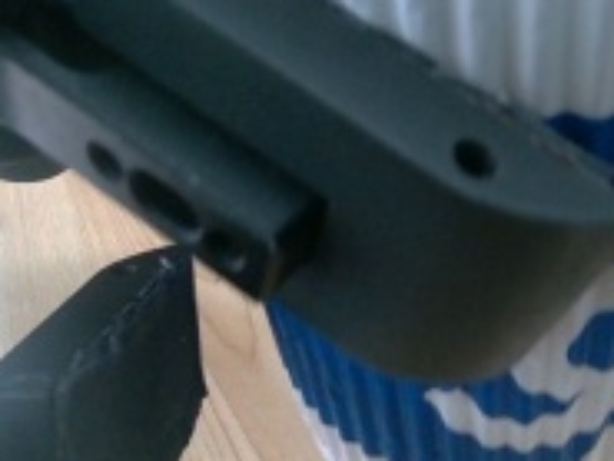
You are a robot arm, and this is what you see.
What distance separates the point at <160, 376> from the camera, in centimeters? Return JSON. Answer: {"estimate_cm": 9.2}
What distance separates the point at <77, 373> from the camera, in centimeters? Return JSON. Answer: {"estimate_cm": 7.5}
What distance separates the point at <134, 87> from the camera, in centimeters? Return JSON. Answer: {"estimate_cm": 4.3}
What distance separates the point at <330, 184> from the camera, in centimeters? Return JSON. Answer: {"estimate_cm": 4.0}
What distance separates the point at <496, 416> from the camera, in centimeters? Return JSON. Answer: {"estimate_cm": 6.6}
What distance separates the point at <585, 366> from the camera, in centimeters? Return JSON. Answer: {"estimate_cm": 6.4}
